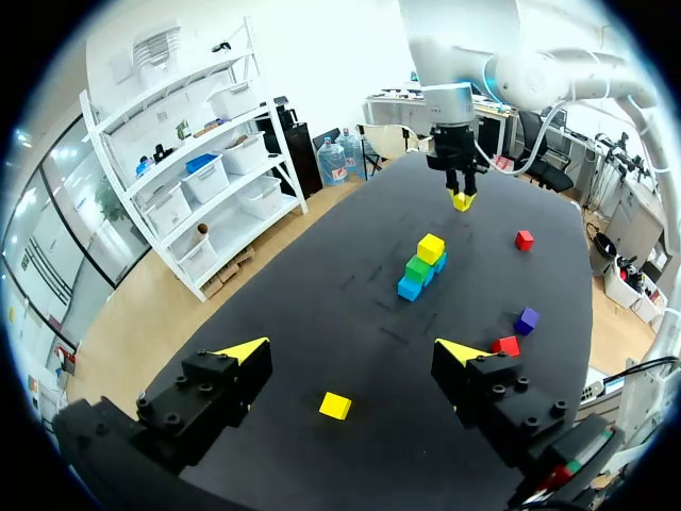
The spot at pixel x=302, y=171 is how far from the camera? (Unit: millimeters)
approx. 1841 mm
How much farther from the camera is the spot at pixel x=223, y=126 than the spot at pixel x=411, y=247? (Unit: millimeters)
approx. 573 mm
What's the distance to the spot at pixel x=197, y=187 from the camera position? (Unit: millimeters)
approx. 1081 mm
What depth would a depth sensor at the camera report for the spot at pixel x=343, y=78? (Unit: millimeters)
approx. 1907 mm
